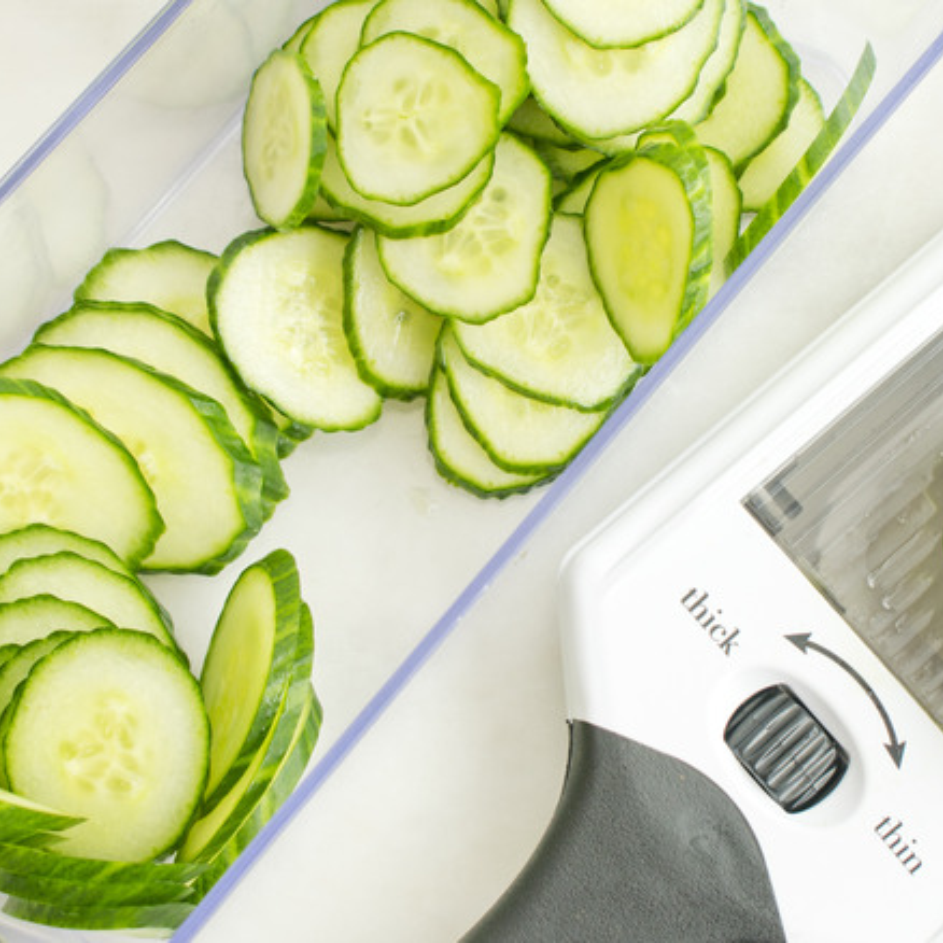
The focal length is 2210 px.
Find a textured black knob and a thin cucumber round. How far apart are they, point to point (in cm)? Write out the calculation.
Textured black knob: at (786, 748), depth: about 51.4 cm
Thin cucumber round: at (18, 468), depth: about 50.0 cm
Gap in the image plane: about 18.7 cm
Depth gap = 51.4 - 50.0 = 1.4 cm
Distance = sqrt(gap in the image plane^2 + depth gap^2) = sqrt(18.7^2 + 1.4^2) = 18.8 cm
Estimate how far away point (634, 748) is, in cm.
51.0
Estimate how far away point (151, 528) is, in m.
0.503
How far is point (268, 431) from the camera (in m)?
0.531
